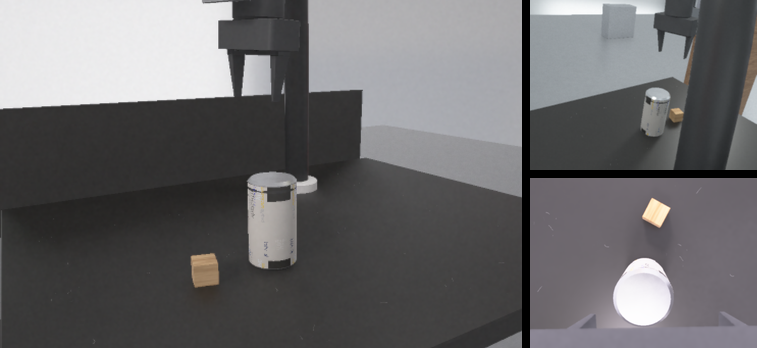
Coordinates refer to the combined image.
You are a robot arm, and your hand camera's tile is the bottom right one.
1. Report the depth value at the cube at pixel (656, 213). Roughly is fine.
30 cm.
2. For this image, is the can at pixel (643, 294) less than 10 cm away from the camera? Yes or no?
No.
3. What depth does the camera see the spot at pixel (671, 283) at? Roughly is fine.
34 cm.
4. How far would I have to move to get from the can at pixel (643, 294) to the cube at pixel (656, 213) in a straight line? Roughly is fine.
13 cm.
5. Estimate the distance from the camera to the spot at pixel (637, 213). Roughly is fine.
33 cm.
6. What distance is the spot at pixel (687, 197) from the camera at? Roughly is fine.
32 cm.
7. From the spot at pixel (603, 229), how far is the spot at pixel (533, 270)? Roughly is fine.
13 cm.
